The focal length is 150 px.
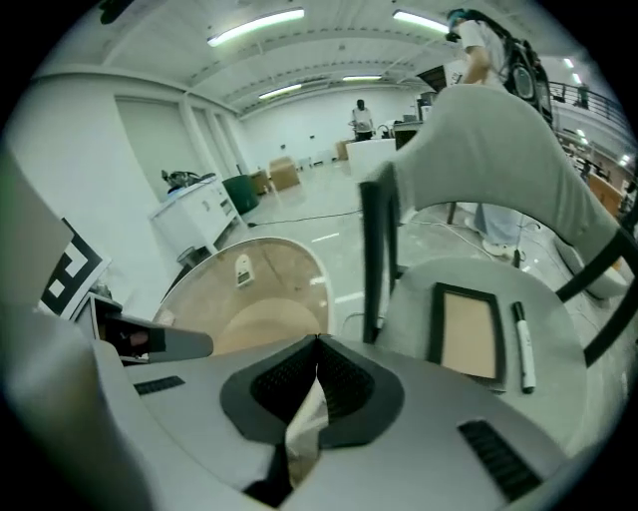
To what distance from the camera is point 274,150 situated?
4573 mm

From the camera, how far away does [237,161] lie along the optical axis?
3559mm

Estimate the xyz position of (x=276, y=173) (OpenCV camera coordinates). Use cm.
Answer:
(-92.6, -188.4, 296.9)

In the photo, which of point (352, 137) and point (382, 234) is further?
point (352, 137)

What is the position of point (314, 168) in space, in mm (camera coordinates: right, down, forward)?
(-158, -3084, 4645)

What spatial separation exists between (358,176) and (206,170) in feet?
9.59

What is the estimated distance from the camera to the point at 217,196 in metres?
1.70

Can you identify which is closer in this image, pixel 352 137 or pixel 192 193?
pixel 192 193

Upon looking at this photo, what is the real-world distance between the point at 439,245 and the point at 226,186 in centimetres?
275.5

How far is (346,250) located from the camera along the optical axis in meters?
1.05

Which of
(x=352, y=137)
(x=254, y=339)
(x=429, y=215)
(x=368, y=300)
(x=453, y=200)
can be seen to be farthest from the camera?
(x=352, y=137)

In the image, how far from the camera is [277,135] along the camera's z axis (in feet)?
14.03

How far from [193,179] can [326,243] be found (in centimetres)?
167.5

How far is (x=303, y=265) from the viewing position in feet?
1.23

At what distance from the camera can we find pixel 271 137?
427.3cm

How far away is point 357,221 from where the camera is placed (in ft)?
4.31

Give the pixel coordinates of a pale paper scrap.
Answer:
[303, 425]

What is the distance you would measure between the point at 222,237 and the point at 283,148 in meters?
4.47
